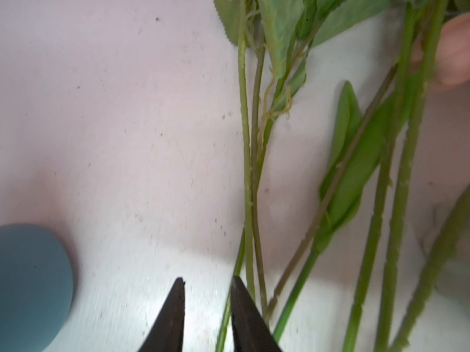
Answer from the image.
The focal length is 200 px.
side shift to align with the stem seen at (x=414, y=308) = 12.8 cm to the right
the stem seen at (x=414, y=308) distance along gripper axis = 1.3 cm
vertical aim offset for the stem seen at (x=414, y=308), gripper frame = 3.5 cm down
